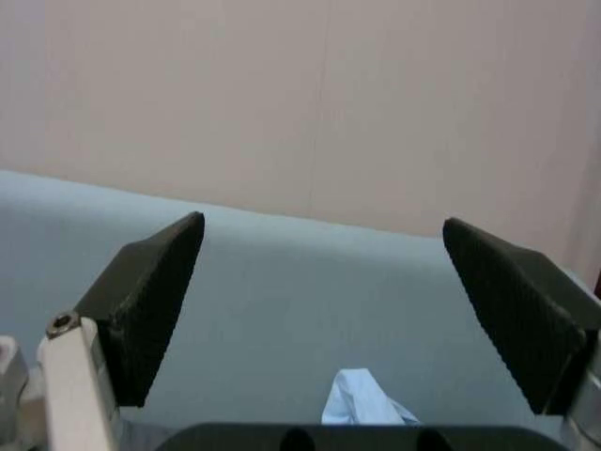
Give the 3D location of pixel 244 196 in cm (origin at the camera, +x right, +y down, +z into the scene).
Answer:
(-12.8, -5.5, 72.4)

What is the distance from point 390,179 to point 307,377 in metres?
0.389

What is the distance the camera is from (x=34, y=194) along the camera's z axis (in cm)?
63.0

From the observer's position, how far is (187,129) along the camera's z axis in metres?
0.705

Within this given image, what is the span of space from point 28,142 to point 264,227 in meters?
0.582

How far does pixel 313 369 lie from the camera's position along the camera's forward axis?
692 mm

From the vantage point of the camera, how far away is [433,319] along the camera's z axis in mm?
679

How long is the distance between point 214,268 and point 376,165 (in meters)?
0.399

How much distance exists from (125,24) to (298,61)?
1.241 ft

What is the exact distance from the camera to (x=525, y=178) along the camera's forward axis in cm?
69.4

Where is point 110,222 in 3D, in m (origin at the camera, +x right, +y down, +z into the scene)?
(-0.406, -0.009, 0.652)

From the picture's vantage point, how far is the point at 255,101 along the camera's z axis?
687mm

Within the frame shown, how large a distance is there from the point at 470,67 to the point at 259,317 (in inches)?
24.02

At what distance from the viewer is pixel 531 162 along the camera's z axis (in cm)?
68.5

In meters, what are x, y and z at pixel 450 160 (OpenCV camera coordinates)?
(0.341, -0.113, 0.681)

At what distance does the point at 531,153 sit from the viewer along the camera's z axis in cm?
68.0

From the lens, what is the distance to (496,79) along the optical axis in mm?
645

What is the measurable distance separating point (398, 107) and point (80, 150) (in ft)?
2.430
